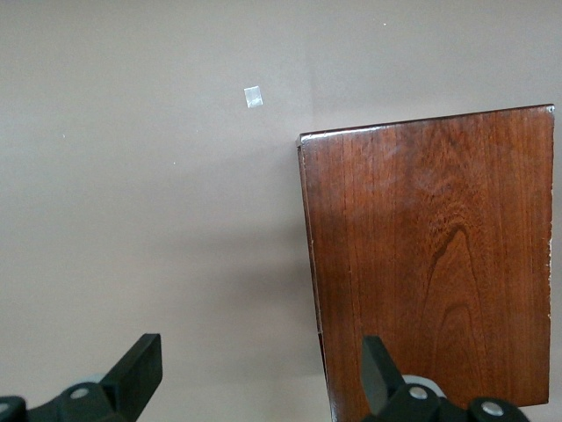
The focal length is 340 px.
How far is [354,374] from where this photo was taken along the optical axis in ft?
1.279

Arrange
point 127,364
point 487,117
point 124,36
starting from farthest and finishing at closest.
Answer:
point 124,36 → point 487,117 → point 127,364

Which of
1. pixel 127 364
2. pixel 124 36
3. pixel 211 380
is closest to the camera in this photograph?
pixel 127 364

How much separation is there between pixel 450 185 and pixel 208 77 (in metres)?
0.388

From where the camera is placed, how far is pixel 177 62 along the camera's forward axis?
528 mm

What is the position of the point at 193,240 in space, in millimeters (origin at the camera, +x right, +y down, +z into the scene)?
(-153, 43, 578)

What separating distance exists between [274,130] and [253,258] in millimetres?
217

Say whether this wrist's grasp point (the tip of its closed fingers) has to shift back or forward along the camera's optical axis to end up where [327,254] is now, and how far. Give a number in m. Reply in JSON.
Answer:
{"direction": "forward", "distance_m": 0.200}

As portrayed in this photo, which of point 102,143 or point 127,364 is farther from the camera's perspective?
point 102,143

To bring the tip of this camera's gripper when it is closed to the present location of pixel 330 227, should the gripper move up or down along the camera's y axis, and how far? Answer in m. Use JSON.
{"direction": "up", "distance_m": 0.049}

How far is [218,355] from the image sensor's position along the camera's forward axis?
61.6cm

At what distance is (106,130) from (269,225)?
30.5 centimetres

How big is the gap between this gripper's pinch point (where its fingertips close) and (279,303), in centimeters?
44.3

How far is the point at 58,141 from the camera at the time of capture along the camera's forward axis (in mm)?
550

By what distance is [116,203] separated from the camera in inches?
22.33

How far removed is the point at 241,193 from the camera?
0.564 metres

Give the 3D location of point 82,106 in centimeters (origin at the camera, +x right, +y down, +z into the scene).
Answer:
(-32.3, -17.3, 54.0)

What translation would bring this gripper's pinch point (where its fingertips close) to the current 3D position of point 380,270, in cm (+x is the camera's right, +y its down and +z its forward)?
(11.5, -0.2, 20.4)

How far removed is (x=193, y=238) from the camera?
1.895 ft

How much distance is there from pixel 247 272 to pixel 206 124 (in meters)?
0.256

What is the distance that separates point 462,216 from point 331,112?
271 mm

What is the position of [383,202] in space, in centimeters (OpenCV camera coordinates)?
(10.4, -1.3, 35.5)

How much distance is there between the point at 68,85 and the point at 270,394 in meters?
0.631

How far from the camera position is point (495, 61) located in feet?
1.724

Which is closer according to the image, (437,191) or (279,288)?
(437,191)

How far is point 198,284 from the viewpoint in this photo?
592 millimetres

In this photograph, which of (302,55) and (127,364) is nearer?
(127,364)
